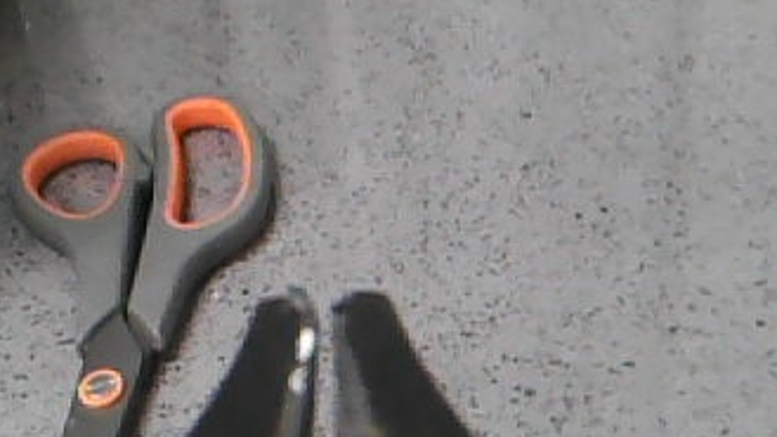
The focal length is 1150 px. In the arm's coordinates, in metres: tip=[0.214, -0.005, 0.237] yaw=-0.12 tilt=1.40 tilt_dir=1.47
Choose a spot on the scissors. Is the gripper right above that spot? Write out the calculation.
Scissors: pixel (138, 232)
Going straight down, the gripper lands: below the picture
Offset right in the picture ≈ -0.064 m
Offset up in the picture ≈ 0.170 m
Picture right, in the arm's axes = (cos(yaw), sin(yaw)) = (cos(-0.12), sin(-0.12)) = (0.993, -0.120)
Picture up, in the arm's axes = (-sin(yaw), cos(yaw)) = (0.120, 0.993)
Move = offset right * picture right + offset up * picture up = -0.064 * (0.993, -0.120) + 0.170 * (0.120, 0.993) = (-0.043, 0.176) m
Target = tip + move = (0.214, -0.005) + (-0.043, 0.176) = (0.171, 0.171) m
Length of the move = sqrt((-0.043)^2 + 0.176^2) = 0.181 m
Lined up (within 0.02 m)? 0.181 >= 0.02, so no
